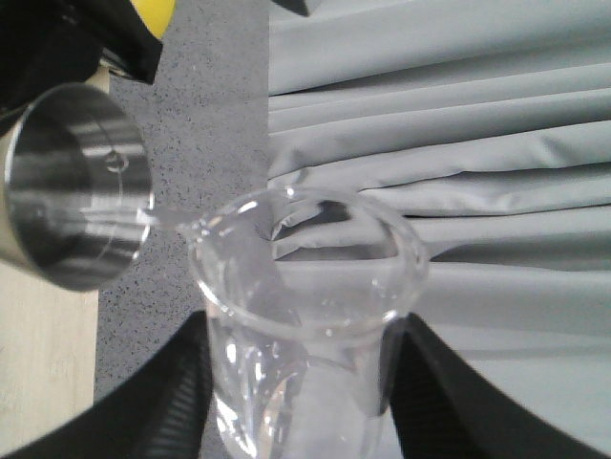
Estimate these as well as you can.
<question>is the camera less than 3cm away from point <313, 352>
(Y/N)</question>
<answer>N</answer>
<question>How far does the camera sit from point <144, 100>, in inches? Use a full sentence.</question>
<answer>The distance between the lens and point <144, 100> is 15.2in.</answer>
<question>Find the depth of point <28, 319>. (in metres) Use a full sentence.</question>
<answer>The range from the camera to point <28, 319> is 0.252m.</answer>
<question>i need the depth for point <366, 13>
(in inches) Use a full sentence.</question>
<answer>From where the picture was taken, point <366, 13> is about 24.4in away.</answer>
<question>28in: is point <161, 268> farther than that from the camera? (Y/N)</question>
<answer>N</answer>
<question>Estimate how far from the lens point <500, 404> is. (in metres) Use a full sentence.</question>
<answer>Measured from the camera, point <500, 404> is 0.077m away.</answer>
